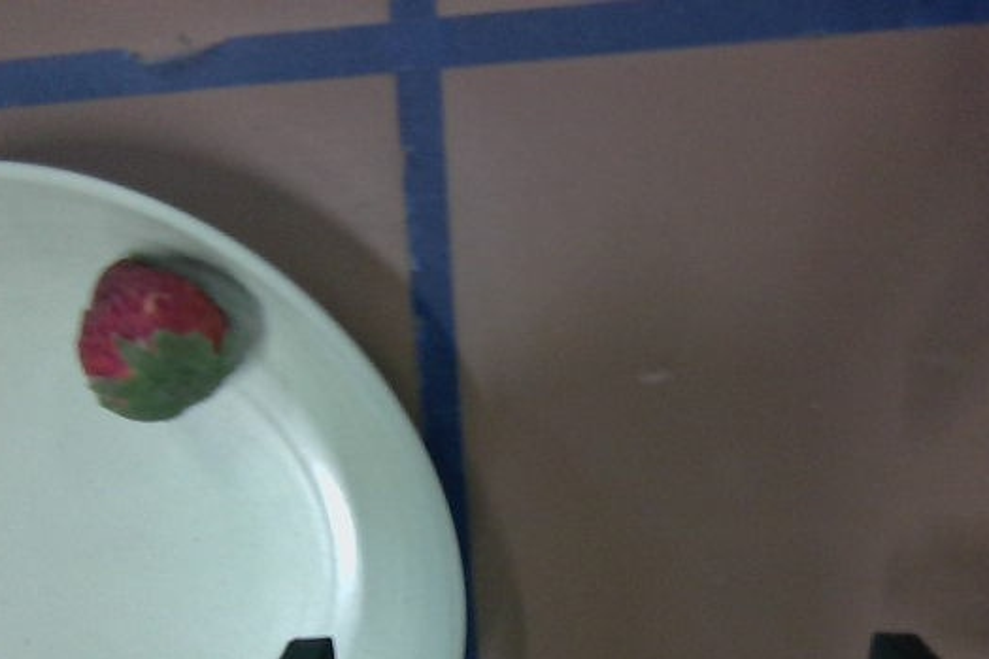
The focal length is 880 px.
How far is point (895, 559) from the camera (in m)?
0.206
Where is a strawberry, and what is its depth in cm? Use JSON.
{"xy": [153, 331], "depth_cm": 17.3}
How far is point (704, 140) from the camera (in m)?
0.179
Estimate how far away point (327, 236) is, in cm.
19.4
